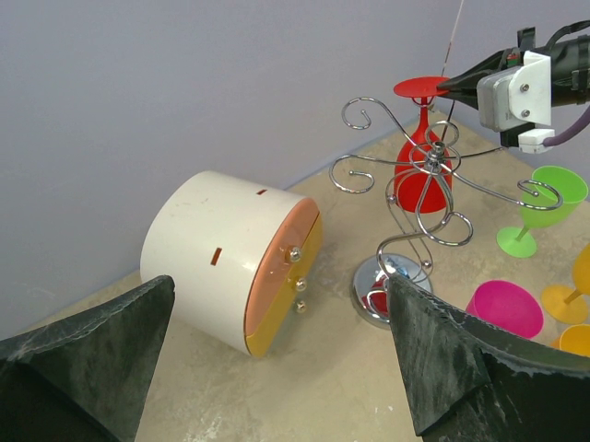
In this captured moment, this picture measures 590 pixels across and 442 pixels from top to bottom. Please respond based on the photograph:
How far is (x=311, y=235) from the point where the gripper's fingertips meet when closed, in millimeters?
392

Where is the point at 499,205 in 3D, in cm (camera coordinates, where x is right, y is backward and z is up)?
(43.1, -77.0, 4.0)

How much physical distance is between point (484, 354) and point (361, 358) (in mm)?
552

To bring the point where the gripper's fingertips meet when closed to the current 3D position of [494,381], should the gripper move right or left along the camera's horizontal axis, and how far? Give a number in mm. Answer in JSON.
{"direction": "right", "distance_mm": 47}

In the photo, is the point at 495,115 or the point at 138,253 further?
the point at 138,253

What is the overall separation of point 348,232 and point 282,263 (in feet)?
1.014

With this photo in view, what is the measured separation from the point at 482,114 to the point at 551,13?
1.976 feet

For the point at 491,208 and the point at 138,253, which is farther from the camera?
the point at 491,208

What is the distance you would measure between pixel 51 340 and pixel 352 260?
0.643m

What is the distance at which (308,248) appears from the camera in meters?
0.540

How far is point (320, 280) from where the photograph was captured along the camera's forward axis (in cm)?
67.9

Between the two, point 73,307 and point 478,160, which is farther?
point 478,160

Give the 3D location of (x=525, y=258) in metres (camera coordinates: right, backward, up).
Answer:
(0.438, -0.687, -0.066)

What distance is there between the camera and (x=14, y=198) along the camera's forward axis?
501mm

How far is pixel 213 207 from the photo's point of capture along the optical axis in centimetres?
46.9

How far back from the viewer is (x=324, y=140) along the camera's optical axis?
0.829 m

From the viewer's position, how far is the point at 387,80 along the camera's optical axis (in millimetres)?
834

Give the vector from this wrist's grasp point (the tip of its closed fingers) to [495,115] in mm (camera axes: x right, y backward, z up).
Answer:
(165, -135, 112)

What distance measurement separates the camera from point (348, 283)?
67.2 cm

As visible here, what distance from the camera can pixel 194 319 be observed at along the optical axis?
1.556ft

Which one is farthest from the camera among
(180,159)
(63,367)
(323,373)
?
(180,159)

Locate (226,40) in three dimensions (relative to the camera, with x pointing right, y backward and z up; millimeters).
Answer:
(-113, -548, 283)

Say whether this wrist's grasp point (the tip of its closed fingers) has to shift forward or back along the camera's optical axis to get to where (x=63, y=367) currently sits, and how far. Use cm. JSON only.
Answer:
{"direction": "back", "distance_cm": 7.1}

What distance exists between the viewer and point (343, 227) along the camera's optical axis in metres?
0.752

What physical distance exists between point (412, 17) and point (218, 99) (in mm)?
469

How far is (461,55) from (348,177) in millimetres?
423

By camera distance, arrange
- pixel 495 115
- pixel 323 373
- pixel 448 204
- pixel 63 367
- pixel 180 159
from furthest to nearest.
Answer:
pixel 180 159, pixel 323 373, pixel 448 204, pixel 495 115, pixel 63 367
